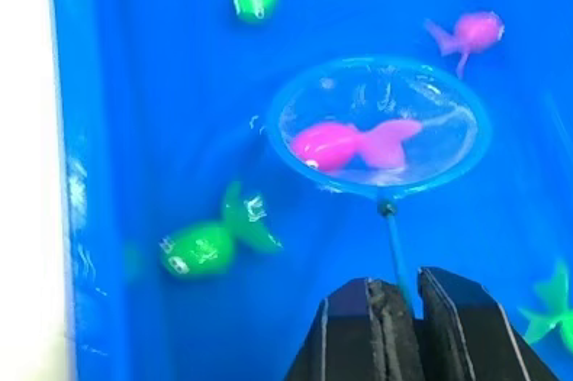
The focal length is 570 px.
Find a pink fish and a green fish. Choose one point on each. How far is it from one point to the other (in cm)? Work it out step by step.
Pink fish: pixel (479, 29), depth ~ 25.3 cm
Green fish: pixel (202, 249), depth ~ 18.7 cm
Gap in the image plane ~ 14.3 cm
Depth gap = 25.3 - 18.7 = 6.6 cm
Total distance = sqrt(gap in the image plane**2 + depth gap**2) = sqrt(14.3**2 + 6.6**2) = 15.7 cm
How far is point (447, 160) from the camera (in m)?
0.18
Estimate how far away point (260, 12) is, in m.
0.23
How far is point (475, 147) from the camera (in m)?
0.18
